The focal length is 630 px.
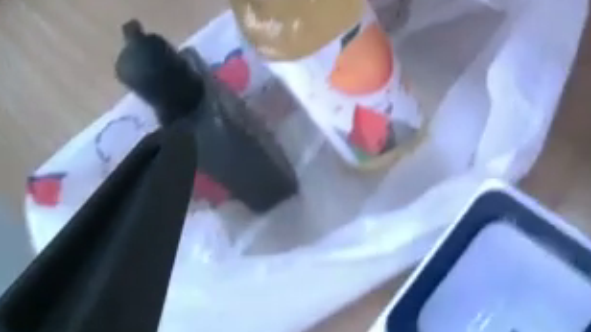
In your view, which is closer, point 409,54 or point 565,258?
point 565,258

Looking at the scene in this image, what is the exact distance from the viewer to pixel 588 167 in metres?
0.337

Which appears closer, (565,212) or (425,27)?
(565,212)

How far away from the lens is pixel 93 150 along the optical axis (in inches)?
15.85

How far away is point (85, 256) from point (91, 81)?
492mm

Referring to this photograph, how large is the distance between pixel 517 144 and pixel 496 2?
116mm

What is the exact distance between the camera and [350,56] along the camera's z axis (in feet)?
1.009

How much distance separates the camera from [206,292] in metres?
0.313

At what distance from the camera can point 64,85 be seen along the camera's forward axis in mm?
572

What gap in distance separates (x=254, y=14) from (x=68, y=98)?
0.318 metres

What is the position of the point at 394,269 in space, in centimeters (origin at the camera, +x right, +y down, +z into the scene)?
(5.3, 5.4, 32.5)

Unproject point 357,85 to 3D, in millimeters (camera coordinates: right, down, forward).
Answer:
(33, -42, 324)

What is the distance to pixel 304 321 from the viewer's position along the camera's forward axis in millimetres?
330

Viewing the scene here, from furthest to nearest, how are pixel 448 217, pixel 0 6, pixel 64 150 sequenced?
pixel 0 6 → pixel 64 150 → pixel 448 217

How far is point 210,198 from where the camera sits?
1.436 ft

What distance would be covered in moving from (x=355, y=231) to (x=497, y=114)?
0.098m

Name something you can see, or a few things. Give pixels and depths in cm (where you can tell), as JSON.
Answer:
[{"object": "juice bottle", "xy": [302, 18], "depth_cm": 28.6}, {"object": "bag", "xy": [317, 240]}, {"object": "pump bottle", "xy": [206, 123]}]

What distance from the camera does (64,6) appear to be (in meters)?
0.628
